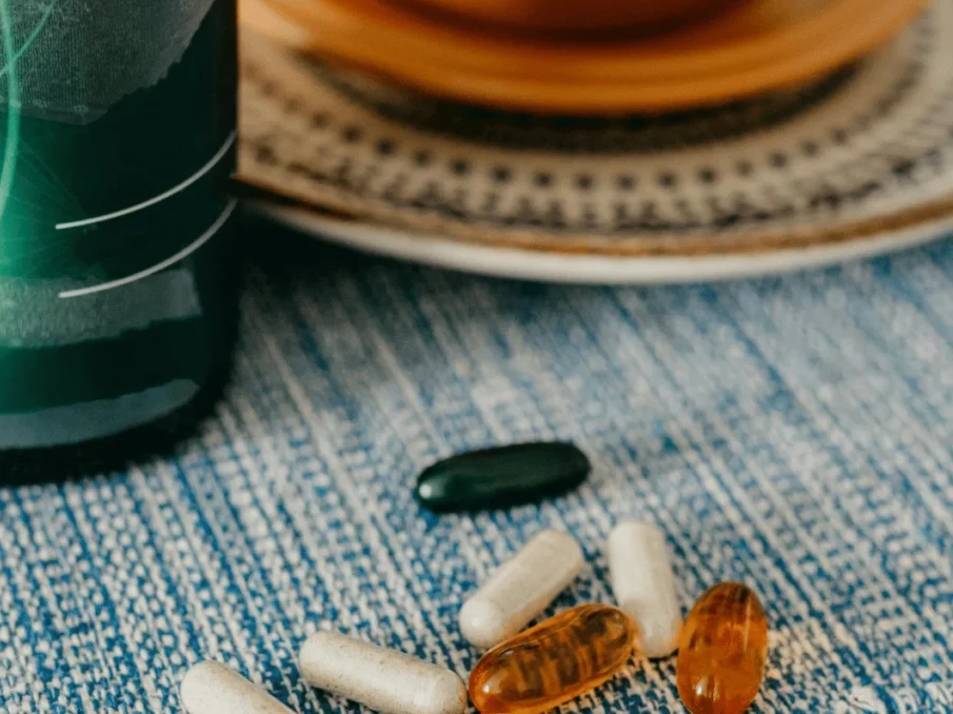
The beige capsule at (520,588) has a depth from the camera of 23.0 centimetres.
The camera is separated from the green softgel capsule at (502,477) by 24.6 centimetres.
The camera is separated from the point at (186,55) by 22.0 centimetres.
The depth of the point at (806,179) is 27.8 centimetres.
